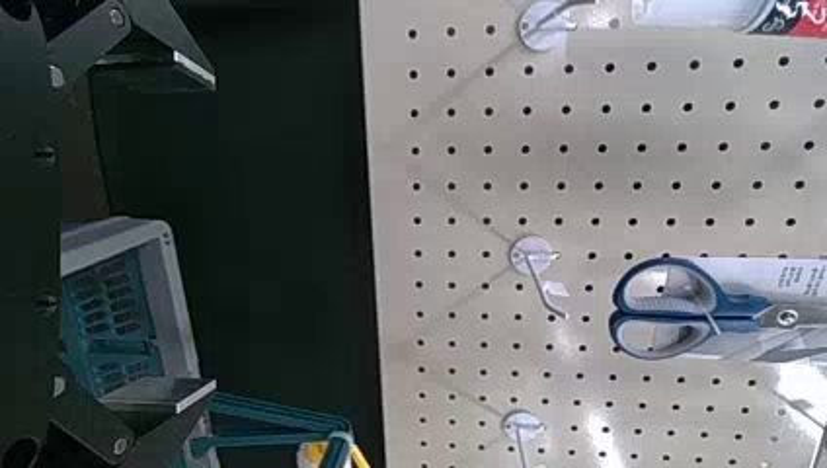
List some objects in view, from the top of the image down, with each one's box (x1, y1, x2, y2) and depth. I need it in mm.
- white pegboard: [363, 0, 827, 468], 338 mm
- metal pegboard hook: [517, 0, 599, 53], 300 mm
- metal pegboard hook: [509, 236, 570, 320], 349 mm
- teal plastic basket: [60, 250, 164, 398], 288 mm
- blue scissors: [610, 257, 827, 361], 256 mm
- metal pegboard hook: [501, 410, 546, 468], 398 mm

